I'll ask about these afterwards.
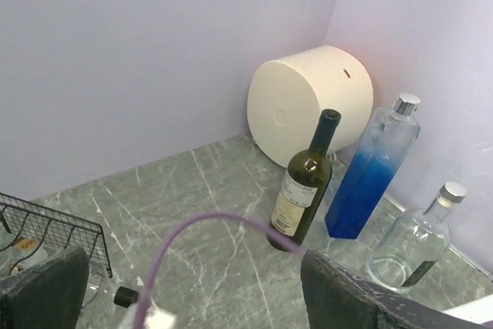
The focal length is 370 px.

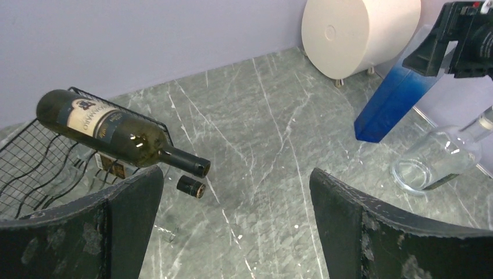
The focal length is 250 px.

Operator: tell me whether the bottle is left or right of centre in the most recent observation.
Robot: Left
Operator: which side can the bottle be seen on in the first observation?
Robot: Right
